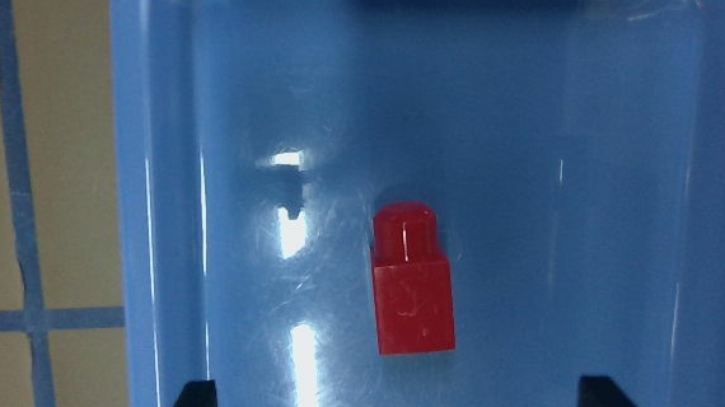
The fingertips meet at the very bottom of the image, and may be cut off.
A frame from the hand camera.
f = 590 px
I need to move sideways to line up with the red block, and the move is 0.012 m right.
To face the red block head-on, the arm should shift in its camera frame up.
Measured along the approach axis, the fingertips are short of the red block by 0.076 m.
